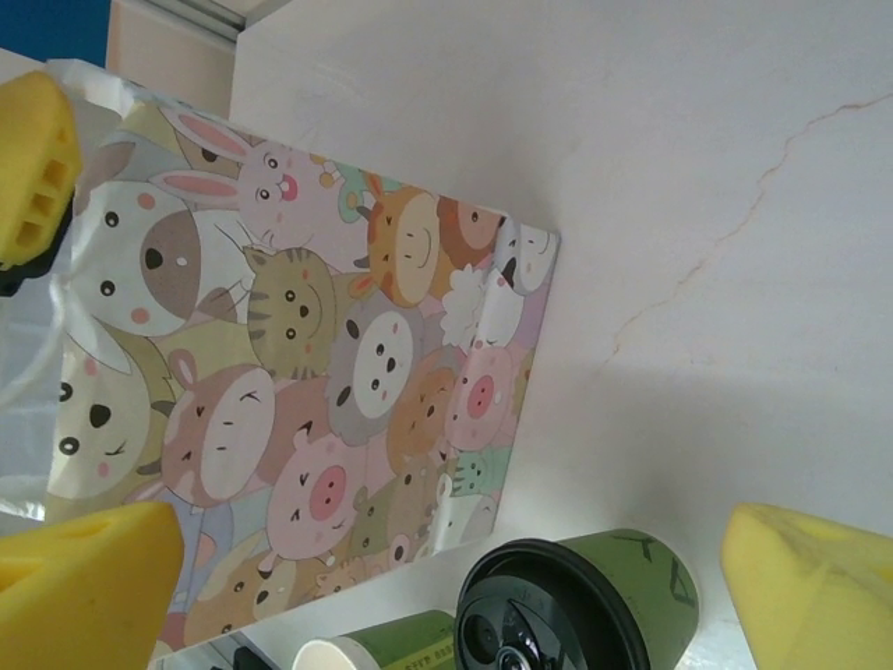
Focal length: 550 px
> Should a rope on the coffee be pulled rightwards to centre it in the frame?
No.
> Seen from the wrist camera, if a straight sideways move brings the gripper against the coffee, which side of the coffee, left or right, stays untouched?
Right.
